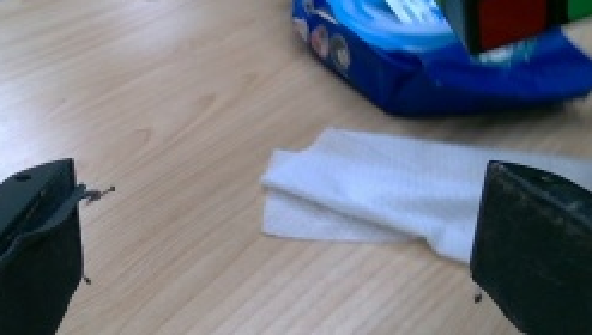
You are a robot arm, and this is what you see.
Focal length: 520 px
Question: closer to camera: the white tissue @ x=423, y=190 or the surface at x=425, y=111?
Answer: the white tissue @ x=423, y=190

Question: closer to camera: the surface at x=99, y=331 or the surface at x=389, y=70?
Answer: the surface at x=99, y=331

Question: closer to camera: the surface at x=470, y=192 or the surface at x=34, y=56?
Answer: the surface at x=470, y=192

Question: please estimate depth for the surface at x=420, y=195
Answer: 0.250 meters

Question: What's the camera's distance to the surface at x=554, y=171?
Answer: 0.279 meters

Question: Work out how far the surface at x=420, y=195 is from the white tissue @ x=423, y=190.
Answer: 0.003 meters

